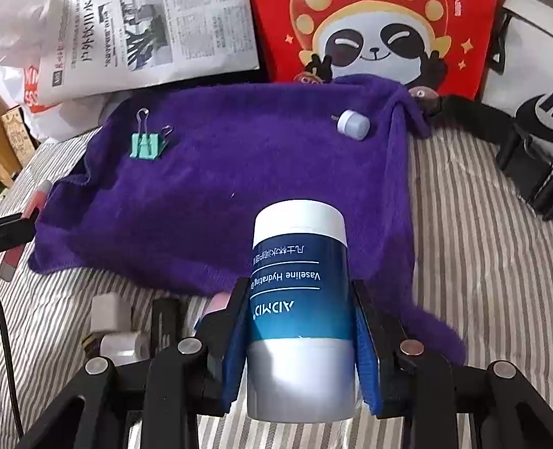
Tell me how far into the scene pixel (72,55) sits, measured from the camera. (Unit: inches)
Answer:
10.6
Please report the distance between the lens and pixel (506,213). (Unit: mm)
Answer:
205
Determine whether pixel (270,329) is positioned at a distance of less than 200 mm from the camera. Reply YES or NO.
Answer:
YES.
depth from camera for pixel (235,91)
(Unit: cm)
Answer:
30.9
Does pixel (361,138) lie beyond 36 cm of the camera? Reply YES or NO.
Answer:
NO.
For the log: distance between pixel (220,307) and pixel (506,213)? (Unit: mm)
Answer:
229
